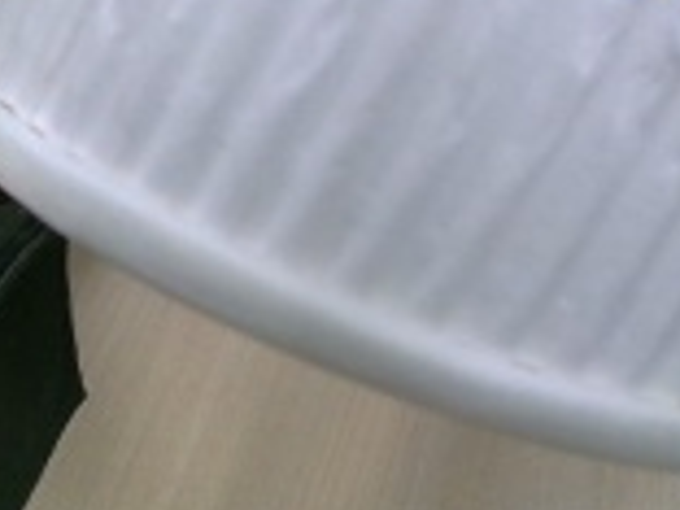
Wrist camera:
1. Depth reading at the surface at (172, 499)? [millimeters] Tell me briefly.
179 mm.
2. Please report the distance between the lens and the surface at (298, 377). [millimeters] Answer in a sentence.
That's 196 mm.
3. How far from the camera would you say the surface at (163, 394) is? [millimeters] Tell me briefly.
Estimated at 189 mm.
